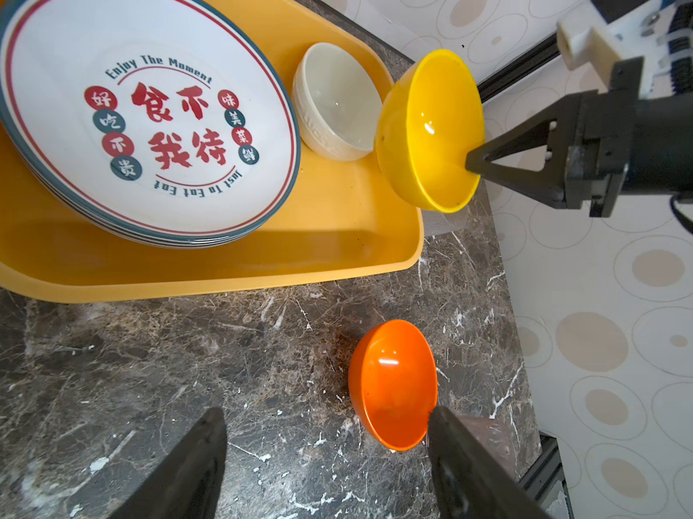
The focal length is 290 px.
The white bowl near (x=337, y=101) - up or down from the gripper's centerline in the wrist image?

up

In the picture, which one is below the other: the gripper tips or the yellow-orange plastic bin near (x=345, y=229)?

the gripper tips

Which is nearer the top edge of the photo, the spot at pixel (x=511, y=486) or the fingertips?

the fingertips

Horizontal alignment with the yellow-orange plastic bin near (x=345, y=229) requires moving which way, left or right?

right

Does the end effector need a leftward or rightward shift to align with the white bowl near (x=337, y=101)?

right

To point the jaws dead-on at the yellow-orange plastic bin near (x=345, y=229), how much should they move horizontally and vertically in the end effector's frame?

right by 0.028 m; down by 0.041 m

